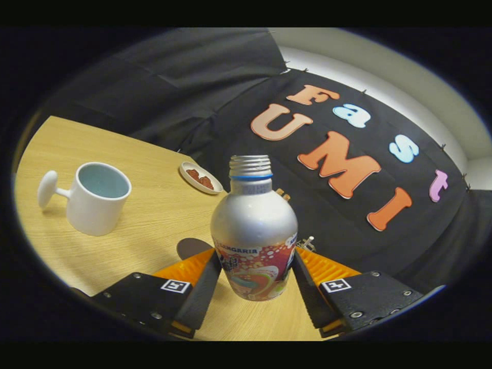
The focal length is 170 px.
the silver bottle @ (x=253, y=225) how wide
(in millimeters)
roughly 61 mm
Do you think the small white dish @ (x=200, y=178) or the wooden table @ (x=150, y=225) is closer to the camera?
The closer one is the wooden table.
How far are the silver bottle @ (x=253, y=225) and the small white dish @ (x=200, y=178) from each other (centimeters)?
approx 55.5 cm
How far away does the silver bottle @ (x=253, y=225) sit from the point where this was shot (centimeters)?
Depth: 10.1 cm.
